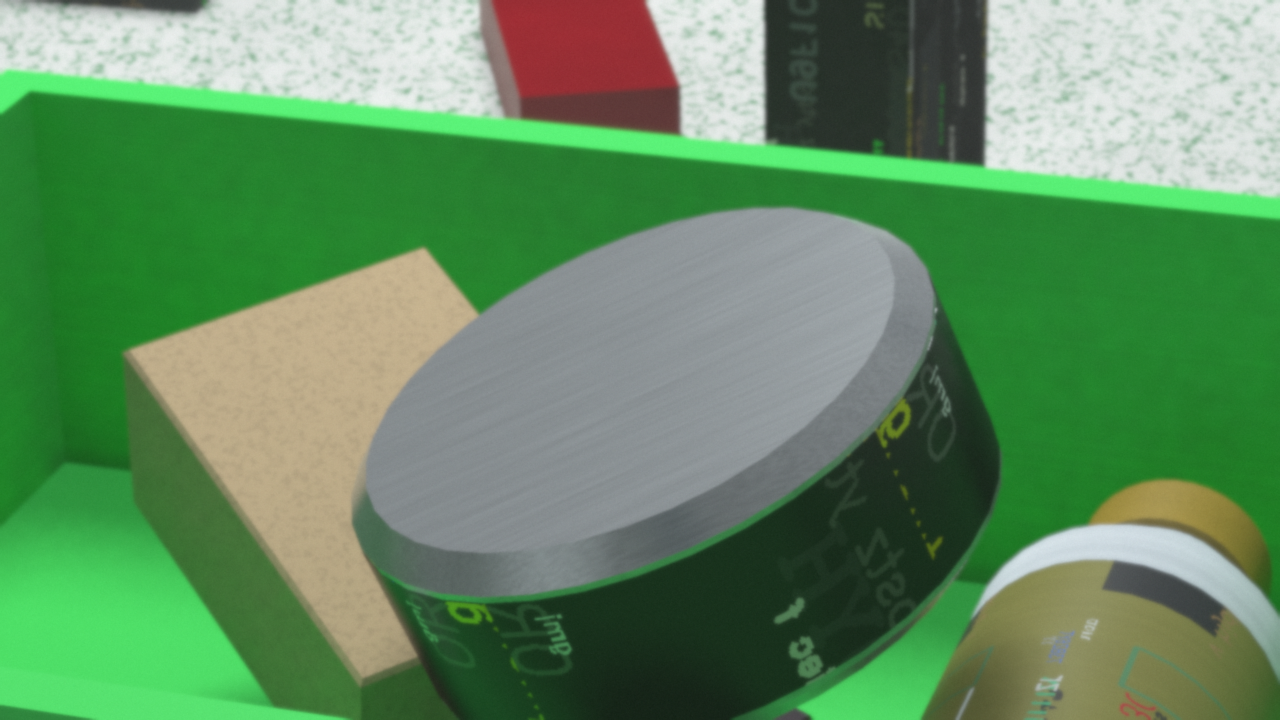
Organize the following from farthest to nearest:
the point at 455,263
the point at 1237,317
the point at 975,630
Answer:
the point at 455,263
the point at 1237,317
the point at 975,630

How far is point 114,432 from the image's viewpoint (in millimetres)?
694

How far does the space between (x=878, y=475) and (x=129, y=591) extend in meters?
0.200

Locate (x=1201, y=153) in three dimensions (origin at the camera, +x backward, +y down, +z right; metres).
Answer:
(-0.829, -0.044, 0.120)

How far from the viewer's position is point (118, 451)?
0.696 metres

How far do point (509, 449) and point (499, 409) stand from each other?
1.2 centimetres

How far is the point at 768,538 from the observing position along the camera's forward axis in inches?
19.24

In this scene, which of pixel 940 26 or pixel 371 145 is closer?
pixel 371 145

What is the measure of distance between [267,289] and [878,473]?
0.202m

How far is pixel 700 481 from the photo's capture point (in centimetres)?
49.1

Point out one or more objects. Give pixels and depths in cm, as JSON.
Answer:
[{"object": "can", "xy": [681, 475], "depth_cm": 49.4}]

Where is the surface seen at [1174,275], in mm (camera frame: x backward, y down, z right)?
(-617, -13, 85)

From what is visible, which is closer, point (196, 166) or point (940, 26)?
point (196, 166)

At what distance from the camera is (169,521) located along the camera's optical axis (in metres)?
0.602

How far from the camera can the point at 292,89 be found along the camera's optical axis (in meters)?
0.874

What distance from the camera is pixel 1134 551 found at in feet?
1.826

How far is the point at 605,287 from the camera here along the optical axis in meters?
0.545

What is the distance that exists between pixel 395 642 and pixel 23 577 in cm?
13.1
